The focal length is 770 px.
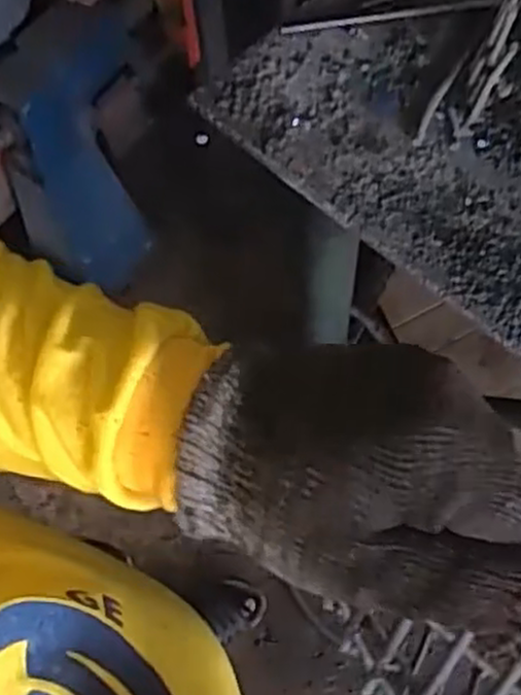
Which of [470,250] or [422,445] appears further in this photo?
[470,250]

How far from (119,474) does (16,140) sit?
107.4cm

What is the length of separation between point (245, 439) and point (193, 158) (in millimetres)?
1565

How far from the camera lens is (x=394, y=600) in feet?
0.740

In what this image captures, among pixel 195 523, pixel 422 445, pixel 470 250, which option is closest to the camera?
pixel 422 445

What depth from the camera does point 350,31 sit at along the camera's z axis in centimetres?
58.9

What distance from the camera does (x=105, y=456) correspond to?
0.266 meters

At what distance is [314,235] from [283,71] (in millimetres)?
158

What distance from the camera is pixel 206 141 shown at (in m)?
1.711

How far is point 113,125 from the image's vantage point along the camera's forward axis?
1756 mm

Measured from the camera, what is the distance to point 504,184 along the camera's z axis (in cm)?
53.2

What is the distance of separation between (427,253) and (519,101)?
0.150 m

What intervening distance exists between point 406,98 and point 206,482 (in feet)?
1.324

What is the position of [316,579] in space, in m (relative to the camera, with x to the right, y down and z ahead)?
(0.018, 0.075, 0.237)

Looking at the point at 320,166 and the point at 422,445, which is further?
the point at 320,166

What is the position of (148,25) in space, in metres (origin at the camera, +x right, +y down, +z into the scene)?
(-0.161, -0.486, 1.342)

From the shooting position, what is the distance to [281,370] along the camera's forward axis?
278mm

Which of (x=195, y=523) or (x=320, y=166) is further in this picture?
(x=320, y=166)

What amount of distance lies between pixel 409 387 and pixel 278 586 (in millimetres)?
1093

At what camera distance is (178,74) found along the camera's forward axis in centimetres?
135.6

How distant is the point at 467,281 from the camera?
19.36 inches

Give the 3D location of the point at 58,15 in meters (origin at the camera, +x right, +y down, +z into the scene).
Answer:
(-0.279, -0.462, 1.265)

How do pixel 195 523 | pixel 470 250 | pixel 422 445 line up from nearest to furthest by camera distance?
1. pixel 422 445
2. pixel 195 523
3. pixel 470 250
